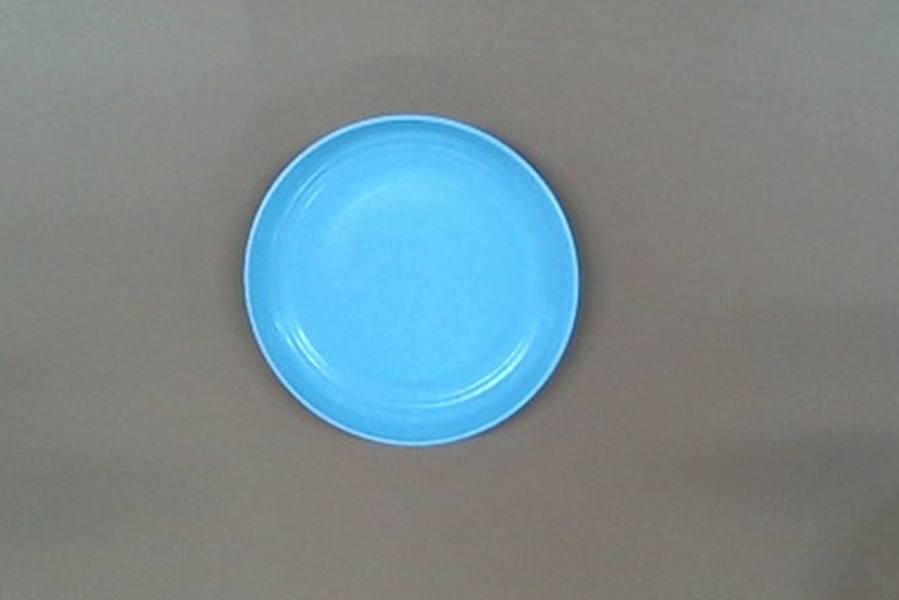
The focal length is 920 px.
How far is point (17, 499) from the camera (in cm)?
61.1
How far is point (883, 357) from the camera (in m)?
0.574
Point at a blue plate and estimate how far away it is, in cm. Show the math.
Location: (409, 261)
Edge pixels: (246, 281), (576, 281)
Size in the image = 576 - 246 = 330 px
Actual size ≈ 20.0 cm
Distance = focal length * actual size / size in the image = 920 * 20.0 / 330 = 55.8 cm
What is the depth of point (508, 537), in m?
0.609
